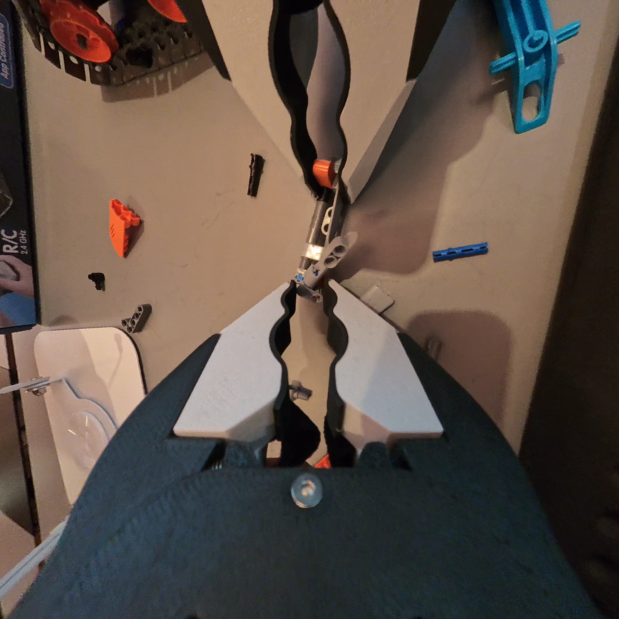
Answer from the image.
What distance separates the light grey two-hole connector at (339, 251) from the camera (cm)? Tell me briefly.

I'd estimate 12.8 centimeters.

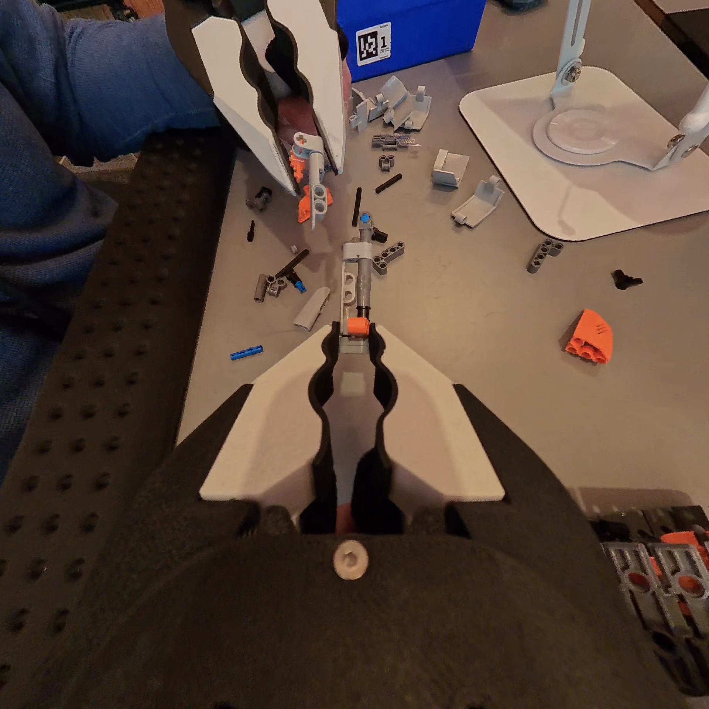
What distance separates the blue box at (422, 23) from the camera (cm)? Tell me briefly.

I'd estimate 32.9 centimeters.

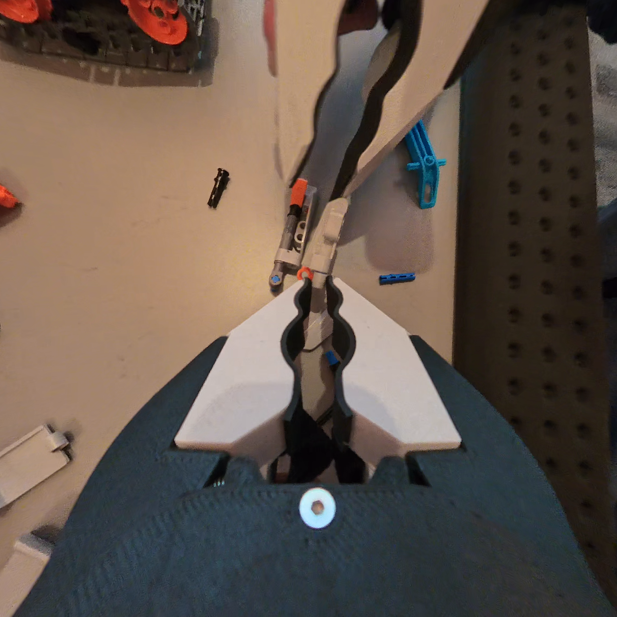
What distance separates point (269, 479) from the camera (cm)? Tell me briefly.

I'd estimate 15.1 centimeters.

